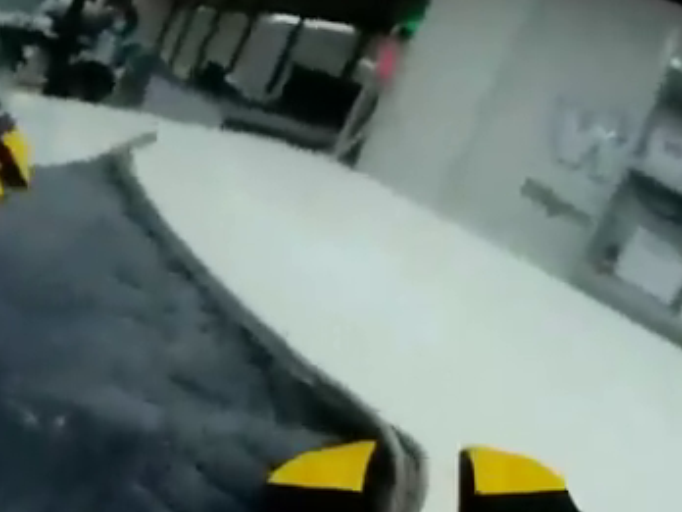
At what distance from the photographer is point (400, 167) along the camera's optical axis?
2.680m

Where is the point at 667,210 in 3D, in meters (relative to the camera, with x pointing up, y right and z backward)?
(0.263, 1.826, -1.811)

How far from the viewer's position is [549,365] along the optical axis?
322mm

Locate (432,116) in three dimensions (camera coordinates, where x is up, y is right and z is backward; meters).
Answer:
(0.898, 0.567, -2.518)

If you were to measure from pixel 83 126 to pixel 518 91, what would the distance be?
2.504m

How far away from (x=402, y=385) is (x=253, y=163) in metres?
0.518

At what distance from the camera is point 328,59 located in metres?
3.693

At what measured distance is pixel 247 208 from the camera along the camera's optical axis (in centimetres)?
42.5

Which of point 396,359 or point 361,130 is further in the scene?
point 361,130

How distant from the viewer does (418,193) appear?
8.674 feet

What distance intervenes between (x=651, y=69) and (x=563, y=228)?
1188mm

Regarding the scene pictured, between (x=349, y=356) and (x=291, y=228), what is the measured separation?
208 millimetres

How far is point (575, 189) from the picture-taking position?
7.069ft

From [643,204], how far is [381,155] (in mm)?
1716

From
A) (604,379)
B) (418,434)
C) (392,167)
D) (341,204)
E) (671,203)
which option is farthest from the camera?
(392,167)

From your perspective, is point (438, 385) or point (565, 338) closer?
point (438, 385)

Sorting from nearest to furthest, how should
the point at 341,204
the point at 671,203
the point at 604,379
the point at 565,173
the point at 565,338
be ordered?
1. the point at 604,379
2. the point at 565,338
3. the point at 341,204
4. the point at 671,203
5. the point at 565,173

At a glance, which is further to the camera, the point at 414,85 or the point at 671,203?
the point at 414,85

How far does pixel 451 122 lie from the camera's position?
2.453 metres

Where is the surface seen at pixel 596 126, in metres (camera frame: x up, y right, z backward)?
(0.788, 1.498, -2.051)

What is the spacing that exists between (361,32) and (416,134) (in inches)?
62.77

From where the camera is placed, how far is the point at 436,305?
0.365 meters

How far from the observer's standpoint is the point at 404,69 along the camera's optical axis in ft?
8.486
